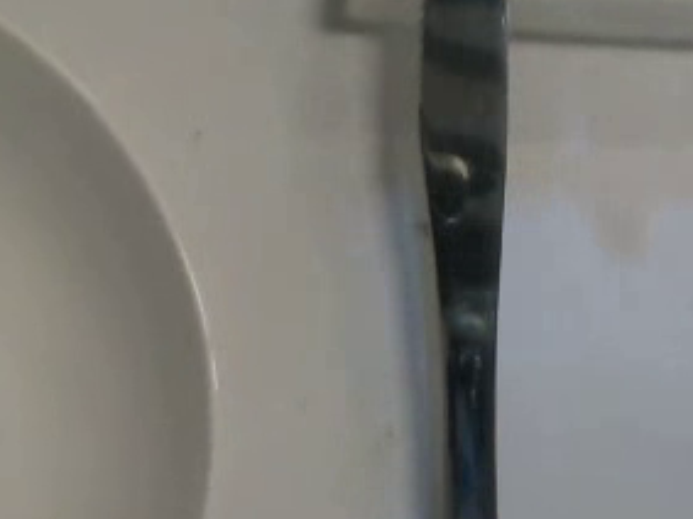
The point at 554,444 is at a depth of 30.5 cm.
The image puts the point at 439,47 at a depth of 30.3 cm.
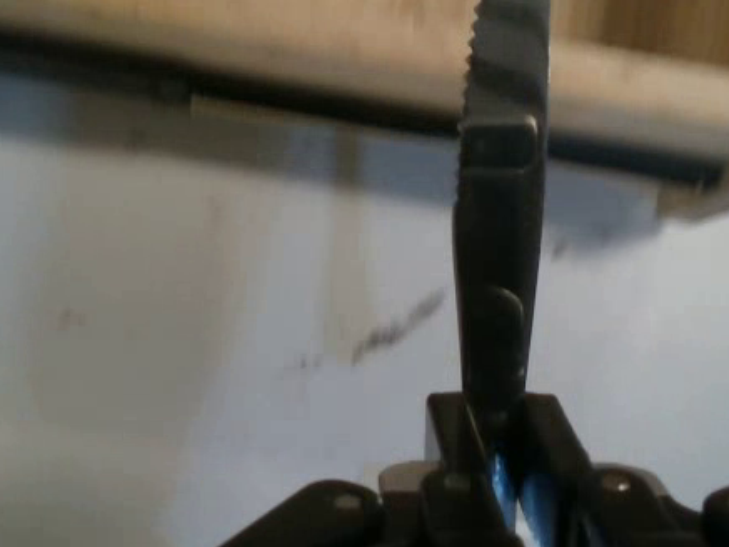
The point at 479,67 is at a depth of 16.3 cm.
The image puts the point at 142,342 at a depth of 40.1 cm.
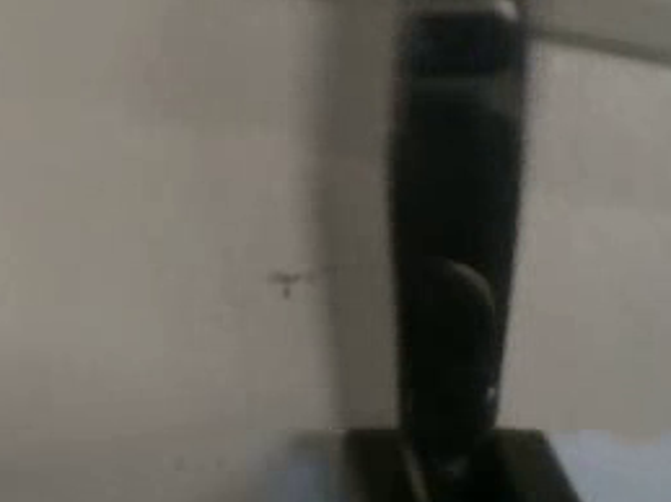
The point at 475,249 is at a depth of 17.3 cm.
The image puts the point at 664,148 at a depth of 22.5 cm.
